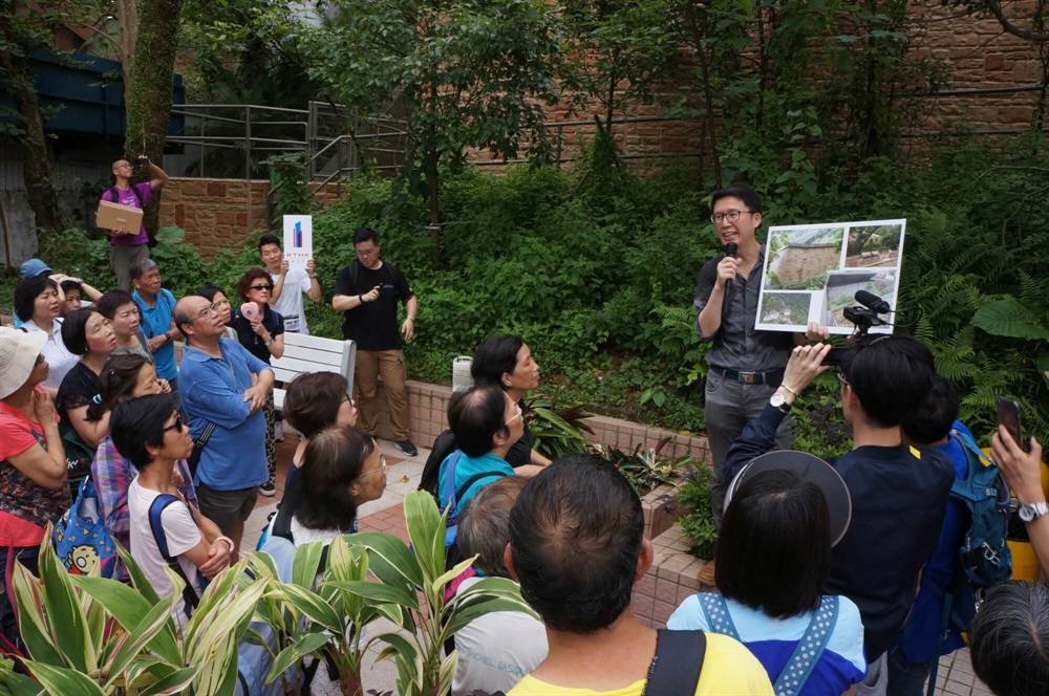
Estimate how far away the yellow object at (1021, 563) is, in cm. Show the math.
Opposite edges: (1022, 541), (1026, 581)
Physical size ≈ 15.6 cm
Apparent size = √((1026 − 1022)² + (581 − 541)²) = 40 px
Focal length ≈ 770 px
Depth = focal length × physical size / apparent size = 770 × 15.6 / 40 = 300.3 cm
